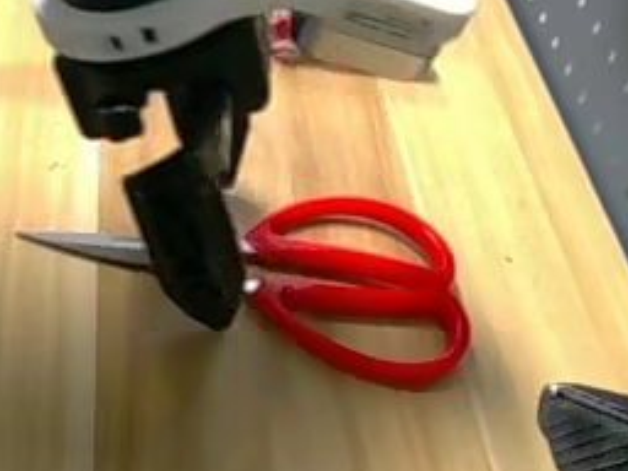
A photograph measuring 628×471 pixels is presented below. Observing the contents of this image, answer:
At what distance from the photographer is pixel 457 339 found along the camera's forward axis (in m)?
0.358

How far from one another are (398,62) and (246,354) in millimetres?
104

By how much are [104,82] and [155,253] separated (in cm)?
5.6

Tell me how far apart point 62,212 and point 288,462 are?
0.124 m

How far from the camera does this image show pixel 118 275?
331mm

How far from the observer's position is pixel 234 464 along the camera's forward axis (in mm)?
290

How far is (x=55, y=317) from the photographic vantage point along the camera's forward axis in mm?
308

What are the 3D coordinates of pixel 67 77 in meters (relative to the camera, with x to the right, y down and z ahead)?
(-0.072, -0.047, 0.285)

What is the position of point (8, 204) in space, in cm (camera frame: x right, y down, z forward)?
(-10.9, -1.2, 33.9)

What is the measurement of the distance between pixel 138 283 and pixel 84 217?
0.036m

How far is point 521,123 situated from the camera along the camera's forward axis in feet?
1.623

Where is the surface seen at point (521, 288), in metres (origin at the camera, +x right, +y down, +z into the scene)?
(0.080, 0.022, 0.402)

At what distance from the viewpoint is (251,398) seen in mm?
312

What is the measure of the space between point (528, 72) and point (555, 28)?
2.8cm

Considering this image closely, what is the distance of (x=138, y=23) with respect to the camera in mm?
260

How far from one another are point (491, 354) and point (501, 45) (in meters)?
0.229

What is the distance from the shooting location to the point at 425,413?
335mm

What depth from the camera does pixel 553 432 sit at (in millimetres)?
107

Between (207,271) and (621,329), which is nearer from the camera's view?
(207,271)
